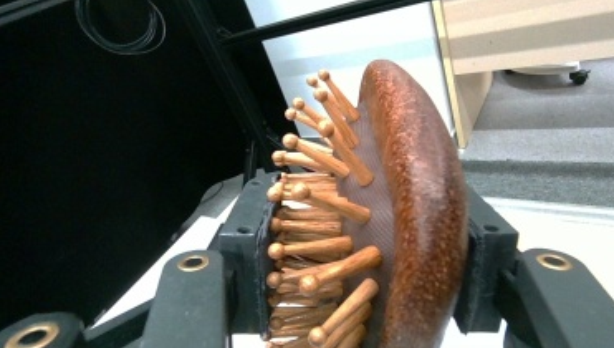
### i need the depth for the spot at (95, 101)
~122.0cm

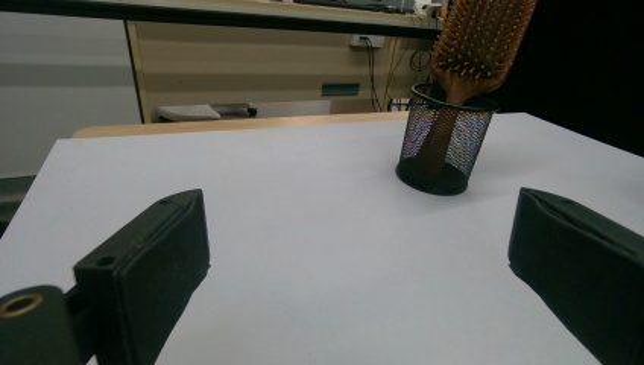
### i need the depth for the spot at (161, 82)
~133.2cm

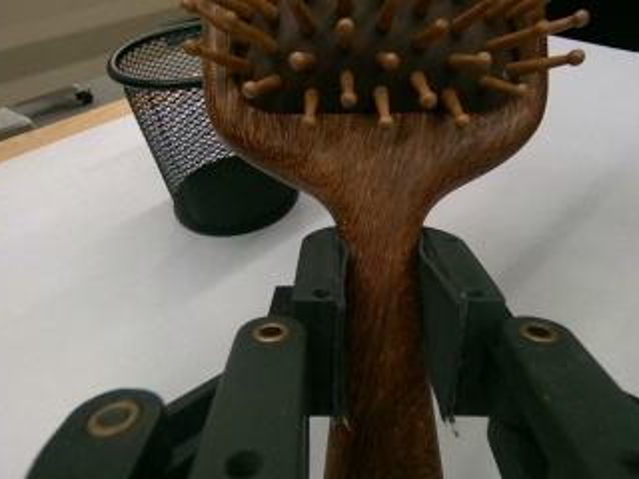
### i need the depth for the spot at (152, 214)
~28.8cm

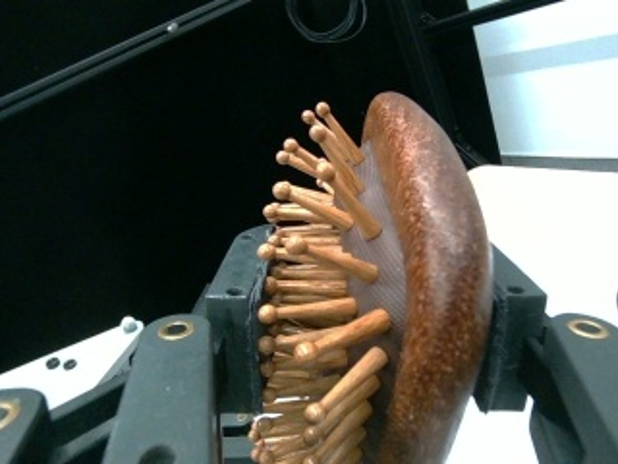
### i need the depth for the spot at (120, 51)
~104.9cm

